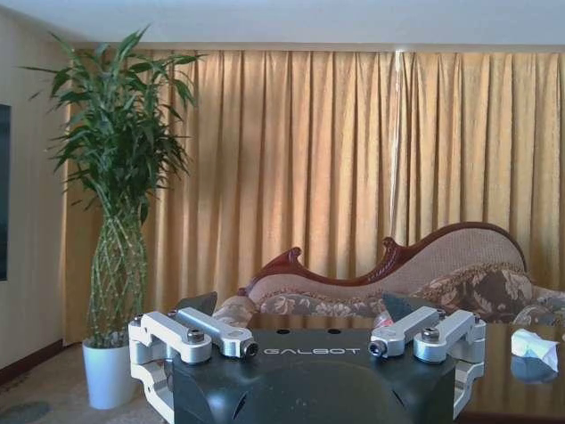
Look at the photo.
Input: How far into the scene is the surface at x=191, y=239, counting from the camera? (in feet) Answer in a sentence.
Output: The distance between the lens and the surface at x=191, y=239 is 8.8 feet.
Input: What is the range offset of the surface at x=480, y=161 behind the surface at x=407, y=268? (in feet) Answer in a sentence.
Output: With the surface at x=407, y=268 set to zero depth, the surface at x=480, y=161 sits at 1.9 feet.
Input: How far is it from the surface at x=480, y=161 over to the surface at x=199, y=227? (in feet) Answer in a sentence.
Output: Measured point to point, the surface at x=480, y=161 and the surface at x=199, y=227 are 7.2 feet apart.
Input: How far is the surface at x=186, y=225 from where the picture was taken? (in feet) Answer in a sentence.
Output: From where the picture was taken, the surface at x=186, y=225 is about 8.8 feet away.
Input: At what distance from the camera does the surface at x=199, y=227 appear? (in feet) Answer in a sentence.
Output: From the viewpoint of this photo, the surface at x=199, y=227 is 8.8 feet away.
Input: Quick one: depth of the surface at x=528, y=177? (in feet) Answer in a sentence.
Output: The estimated depth of the surface at x=528, y=177 from the camera is 8.6 feet.
